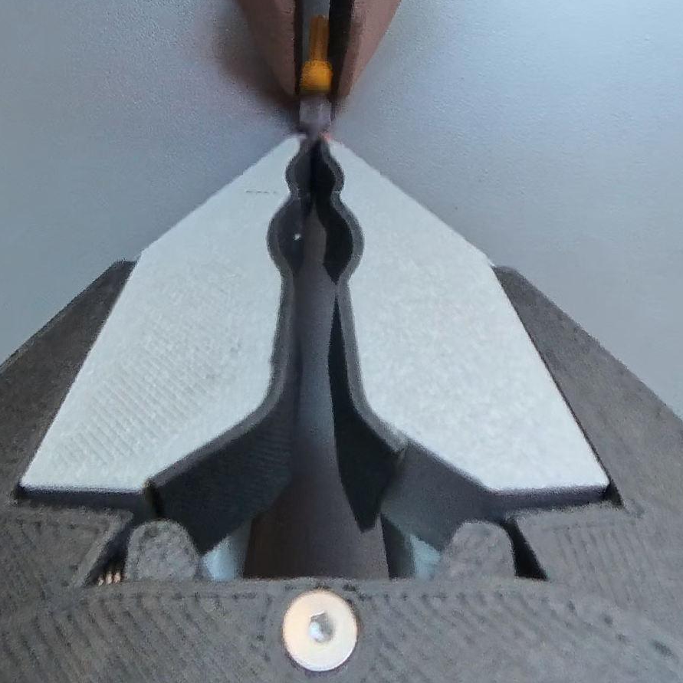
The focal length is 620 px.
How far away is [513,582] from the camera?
62mm

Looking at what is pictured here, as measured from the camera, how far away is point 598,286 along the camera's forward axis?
15.2 cm

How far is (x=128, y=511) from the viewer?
67mm

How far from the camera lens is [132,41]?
0.491 feet

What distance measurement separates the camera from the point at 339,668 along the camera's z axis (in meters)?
0.056

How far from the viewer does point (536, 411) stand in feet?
0.254

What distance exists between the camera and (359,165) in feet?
0.385

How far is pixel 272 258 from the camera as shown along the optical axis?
0.095 m

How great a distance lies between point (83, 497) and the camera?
68 mm
